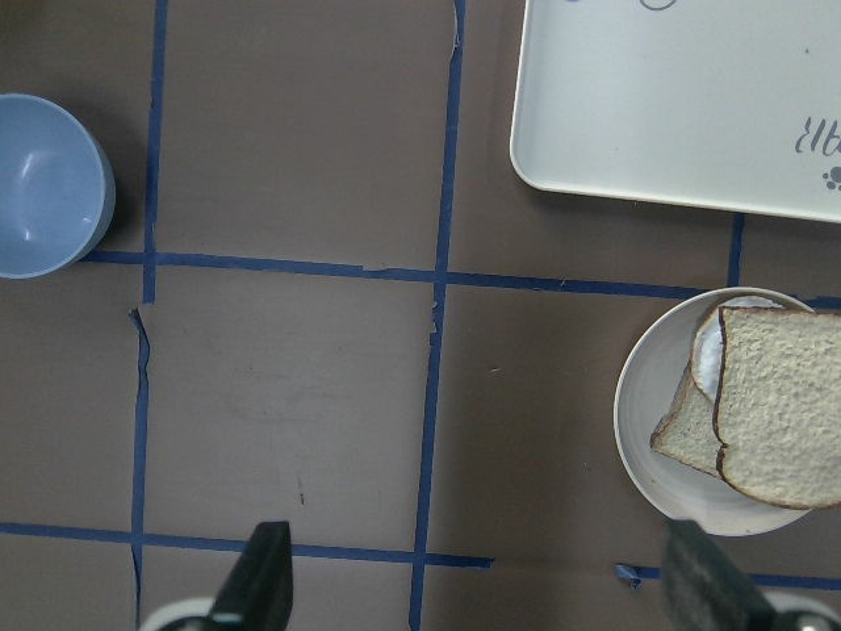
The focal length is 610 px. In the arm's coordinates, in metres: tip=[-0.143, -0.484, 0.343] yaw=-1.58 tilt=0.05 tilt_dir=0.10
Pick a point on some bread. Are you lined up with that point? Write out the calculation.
Bread: at (778, 401)
Where the gripper would land: (442, 364)
Error right in the picture ≈ 0.250 m
Error up in the picture ≈ -0.024 m
Picture right, in the arm's axes = (cos(yaw), sin(yaw)) = (cos(-1.58), sin(-1.58)) = (-0.009, -1.000)
Picture up, in the arm's axes = (-sin(yaw), cos(yaw)) = (1.000, -0.009)
Move = error right × picture right + error up × picture up = 0.250 × (-0.009, -1.000) + (-0.024) × (1.000, -0.009) = (-0.026, -0.250) m
Target = tip + move = (-0.143, -0.484) + (-0.026, -0.250) = (-0.169, -0.734) m
Distance to move = √((-0.026)² + (-0.250)²) = 0.251 m
Lined up (within 0.02 m)? 0.251 ≥ 0.02, so no
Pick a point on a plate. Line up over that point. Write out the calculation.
Plate: at (681, 492)
Where the gripper would land: (442, 364)
Error right in the picture ≈ 0.197 m
Error up in the picture ≈ -0.108 m
Picture right, in the arm's axes = (cos(yaw), sin(yaw)) = (cos(-1.58), sin(-1.58)) = (-0.009, -1.000)
Picture up, in the arm's axes = (-sin(yaw), cos(yaw)) = (1.000, -0.009)
Move = error right × picture right + error up × picture up = 0.197 × (-0.009, -1.000) + (-0.108) × (1.000, -0.009) = (-0.110, -0.196) m
Target = tip + move = (-0.143, -0.484) + (-0.110, -0.196) = (-0.253, -0.680) m
Distance to move = √((-0.110)² + (-0.196)²) = 0.225 m
Lined up already (within 0.02 m)? 0.225 ≥ 0.02, so no
